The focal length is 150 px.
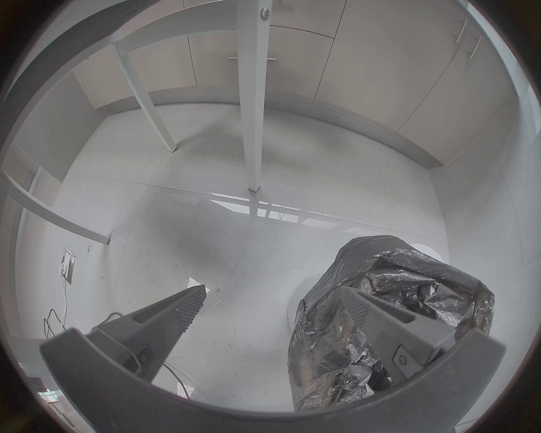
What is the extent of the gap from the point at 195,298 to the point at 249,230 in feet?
0.94

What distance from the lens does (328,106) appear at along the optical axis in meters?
0.47

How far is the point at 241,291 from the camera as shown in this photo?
0.30 meters

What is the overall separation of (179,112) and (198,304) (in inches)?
30.10

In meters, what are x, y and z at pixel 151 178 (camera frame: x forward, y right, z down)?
(0.378, -0.388, -0.125)

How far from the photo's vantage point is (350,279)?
95 millimetres

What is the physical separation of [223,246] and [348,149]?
0.57 m

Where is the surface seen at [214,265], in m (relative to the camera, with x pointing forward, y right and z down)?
(0.319, -0.133, 0.113)

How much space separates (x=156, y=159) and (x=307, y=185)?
518mm

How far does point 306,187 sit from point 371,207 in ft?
0.76

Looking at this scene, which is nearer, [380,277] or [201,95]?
[380,277]

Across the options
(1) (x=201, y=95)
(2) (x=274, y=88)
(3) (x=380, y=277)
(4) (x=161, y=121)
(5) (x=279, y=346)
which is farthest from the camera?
(1) (x=201, y=95)

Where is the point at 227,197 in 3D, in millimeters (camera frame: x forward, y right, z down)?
(382, -118, -53)

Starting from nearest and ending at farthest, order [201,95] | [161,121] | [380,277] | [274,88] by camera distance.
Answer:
[380,277]
[161,121]
[274,88]
[201,95]

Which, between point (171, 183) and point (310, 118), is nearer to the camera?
point (171, 183)

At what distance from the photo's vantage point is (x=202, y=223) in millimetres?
350

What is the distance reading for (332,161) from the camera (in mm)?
469

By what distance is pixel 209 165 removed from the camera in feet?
1.35

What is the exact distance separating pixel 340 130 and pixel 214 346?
85.9 cm

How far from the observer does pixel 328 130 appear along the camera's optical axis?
0.53m

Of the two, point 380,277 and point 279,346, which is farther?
point 279,346

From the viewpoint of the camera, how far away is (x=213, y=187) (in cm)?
38.8

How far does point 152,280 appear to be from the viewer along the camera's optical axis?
0.28m
